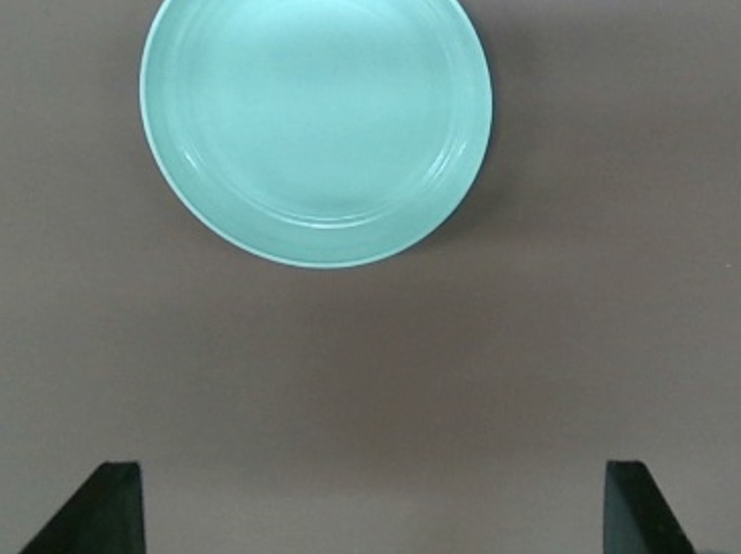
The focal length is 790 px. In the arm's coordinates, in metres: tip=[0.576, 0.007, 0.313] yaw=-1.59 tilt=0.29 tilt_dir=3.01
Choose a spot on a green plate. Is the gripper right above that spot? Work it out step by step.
Green plate: at (318, 81)
Spot straight below the gripper: (422, 94)
Error right in the image ~ -0.060 m
Error up in the image ~ 0.007 m
Image right, in the arm's axes = (cos(yaw), sin(yaw)) = (cos(-1.59), sin(-1.59)) = (-0.019, -1.000)
Image up, in the arm's axes = (-sin(yaw), cos(yaw)) = (1.000, -0.019)
Move = error right * image right + error up * image up = -0.060 * (-0.019, -1.000) + 0.007 * (1.000, -0.019) = (0.008, 0.060) m
New position = tip + move = (0.576, 0.007) + (0.008, 0.060) = (0.584, 0.067) m
Distance to move = sqrt(0.008**2 + 0.060**2) = 0.061 m
Lined up (within 0.02 m)? 0.061 >= 0.02, so no
